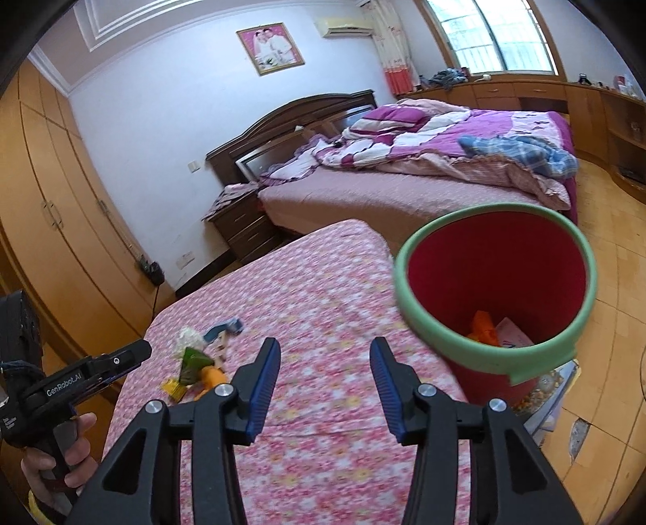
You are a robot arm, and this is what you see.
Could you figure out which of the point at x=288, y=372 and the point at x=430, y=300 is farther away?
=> point at x=430, y=300
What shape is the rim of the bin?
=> Round
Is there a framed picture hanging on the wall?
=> Yes, there is.
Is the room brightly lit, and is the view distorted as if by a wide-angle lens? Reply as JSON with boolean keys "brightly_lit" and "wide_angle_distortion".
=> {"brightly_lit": true, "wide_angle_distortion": true}
